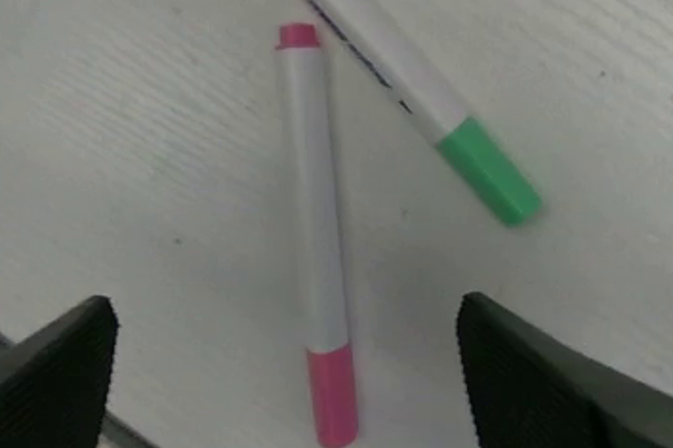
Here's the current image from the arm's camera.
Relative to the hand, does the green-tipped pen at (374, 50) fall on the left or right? right
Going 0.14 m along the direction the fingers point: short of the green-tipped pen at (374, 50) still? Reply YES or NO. NO
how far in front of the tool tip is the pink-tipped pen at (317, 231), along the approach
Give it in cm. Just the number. 5.1
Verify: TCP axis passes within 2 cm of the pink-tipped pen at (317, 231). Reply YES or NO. NO
